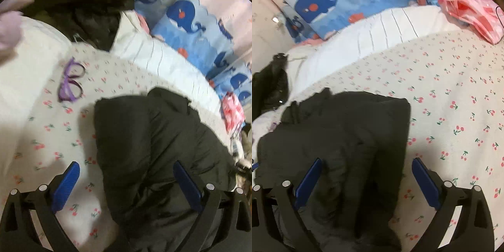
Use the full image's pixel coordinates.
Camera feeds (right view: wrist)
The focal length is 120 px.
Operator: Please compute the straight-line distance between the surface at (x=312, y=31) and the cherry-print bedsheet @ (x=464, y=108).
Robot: 0.939 m.
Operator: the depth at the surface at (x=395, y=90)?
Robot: 0.227 m.
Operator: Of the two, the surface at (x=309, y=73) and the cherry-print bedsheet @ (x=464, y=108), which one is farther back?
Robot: The surface at (x=309, y=73).
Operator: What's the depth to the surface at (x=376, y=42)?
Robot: 0.342 m.
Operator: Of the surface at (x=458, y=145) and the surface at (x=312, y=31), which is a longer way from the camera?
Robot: The surface at (x=312, y=31).
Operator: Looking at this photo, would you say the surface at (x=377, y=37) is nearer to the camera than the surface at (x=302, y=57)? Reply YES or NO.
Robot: YES.
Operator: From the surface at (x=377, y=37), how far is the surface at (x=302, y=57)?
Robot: 0.501 m.
